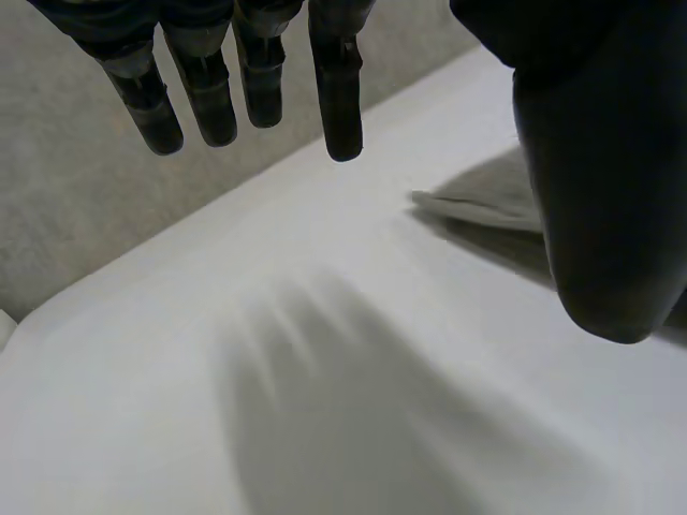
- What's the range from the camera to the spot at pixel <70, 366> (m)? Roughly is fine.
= 0.39
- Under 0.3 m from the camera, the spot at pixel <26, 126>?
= Nope.
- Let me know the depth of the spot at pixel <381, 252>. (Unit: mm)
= 330
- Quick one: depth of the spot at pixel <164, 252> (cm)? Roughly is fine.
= 53
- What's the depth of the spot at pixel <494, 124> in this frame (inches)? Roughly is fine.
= 17
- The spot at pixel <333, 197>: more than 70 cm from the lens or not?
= Nope.
